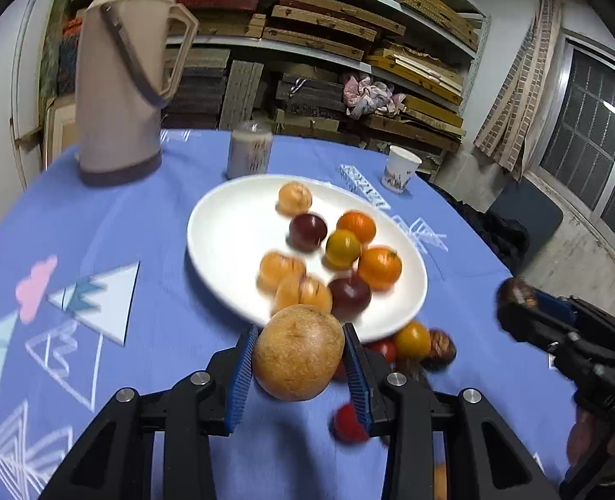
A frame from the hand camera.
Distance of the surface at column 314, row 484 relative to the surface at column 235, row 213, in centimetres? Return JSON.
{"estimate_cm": 27.8}
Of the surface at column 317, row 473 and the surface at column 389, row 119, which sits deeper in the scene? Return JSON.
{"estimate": "surface at column 389, row 119"}
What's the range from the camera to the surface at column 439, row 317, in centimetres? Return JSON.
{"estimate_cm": 26.7}
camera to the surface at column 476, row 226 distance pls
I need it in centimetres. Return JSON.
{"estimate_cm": 107.8}
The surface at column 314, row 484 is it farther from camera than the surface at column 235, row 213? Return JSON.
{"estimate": false}
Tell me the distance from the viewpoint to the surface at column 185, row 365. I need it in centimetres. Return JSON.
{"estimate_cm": 16.2}
